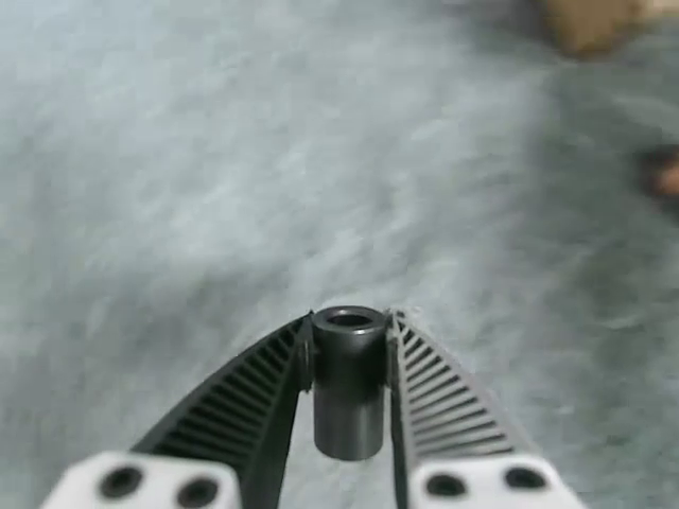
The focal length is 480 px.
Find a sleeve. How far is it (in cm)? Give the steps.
Pixel: (348, 395)
Opposite edges: (350, 306), (350, 460)
Size in pixels = 460 - 306 = 154 px
Real size ≈ 4.2 cm
Depth = focal length * real size / size in pixels = 480 * 4.2 / 154 = 13.1 cm
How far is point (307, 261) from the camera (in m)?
0.223
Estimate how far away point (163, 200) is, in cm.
23.5
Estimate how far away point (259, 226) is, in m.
0.226
